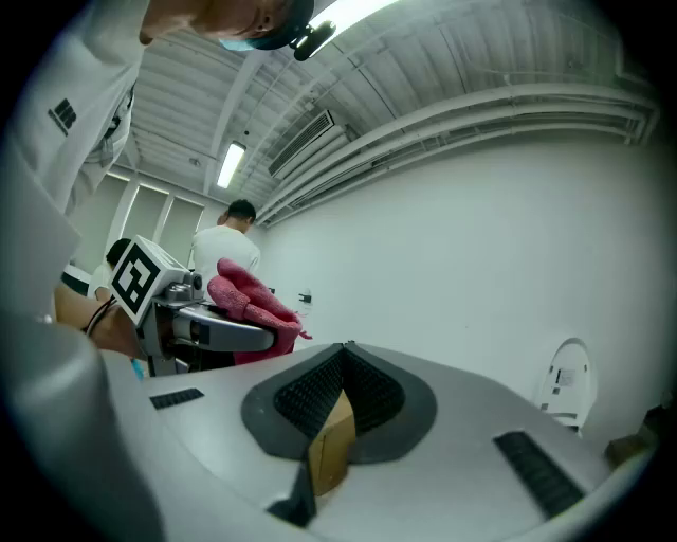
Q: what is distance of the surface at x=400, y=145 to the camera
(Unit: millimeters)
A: Maybe 1222 mm.
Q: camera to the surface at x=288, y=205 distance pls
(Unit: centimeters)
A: Around 299.8 cm.
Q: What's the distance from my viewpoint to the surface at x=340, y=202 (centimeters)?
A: It's roughly 216.8 cm from the lens.
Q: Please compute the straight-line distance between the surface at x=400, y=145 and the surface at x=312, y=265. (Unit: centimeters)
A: Roughly 181.7 cm in a straight line.
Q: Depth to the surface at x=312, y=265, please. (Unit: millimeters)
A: Maybe 2295 mm.
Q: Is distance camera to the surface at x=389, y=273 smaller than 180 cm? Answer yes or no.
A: yes
